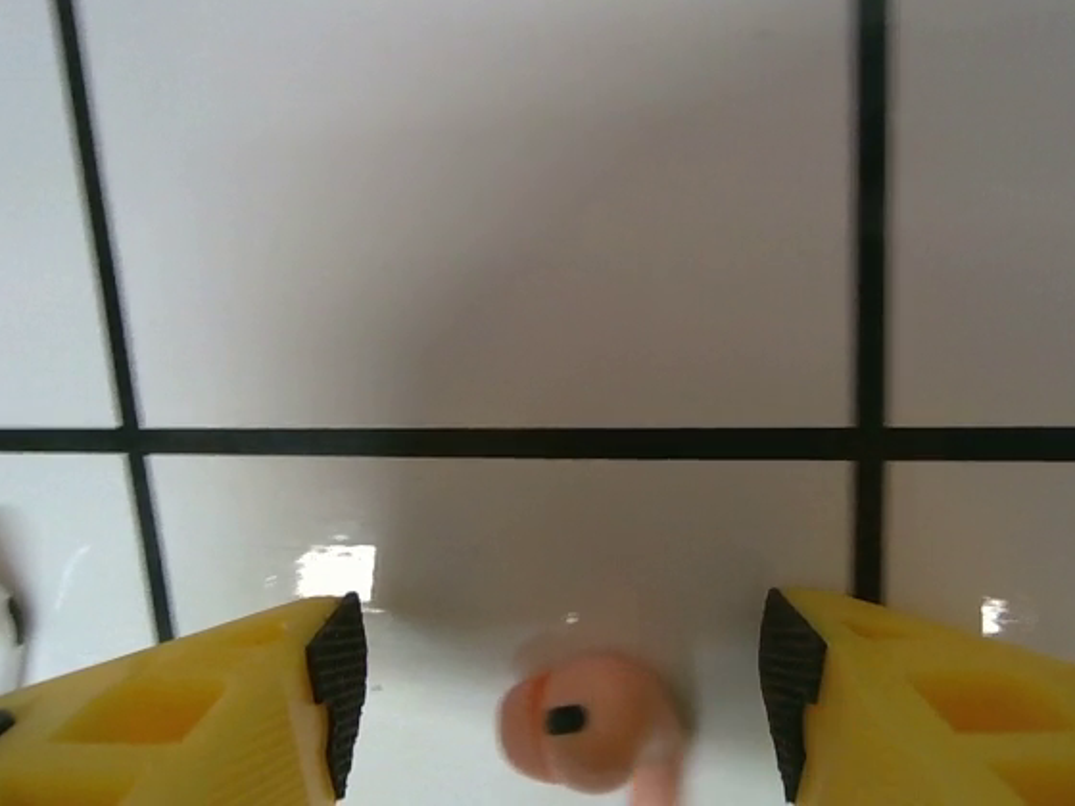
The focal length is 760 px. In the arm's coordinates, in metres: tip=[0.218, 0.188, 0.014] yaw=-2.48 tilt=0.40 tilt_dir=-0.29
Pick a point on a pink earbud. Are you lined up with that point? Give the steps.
Pink earbud: pixel (590, 724)
Going straight down, the gripper lands at: (571, 611)
Error right in the image ≈ 0.004 m
Error up in the image ≈ -0.008 m
Image right, in the arm's axes = (cos(yaw), sin(yaw)) = (cos(-2.48), sin(-2.48)) = (-0.789, -0.614)
Image up, in the arm's axes = (-sin(yaw), cos(yaw)) = (0.614, -0.789)
Move = error right × image right + error up × image up = 0.004 × (-0.789, -0.614) + (-0.008) × (0.614, -0.789) = (-0.008, 0.004) m
Goal = tip + move = (0.218, 0.188) + (-0.008, 0.004) = (0.210, 0.192) m
Distance to move = √((-0.008)² + 0.004²) = 0.009 m
Lined up (within 0.02 m)? 0.009 < 0.02, so yes
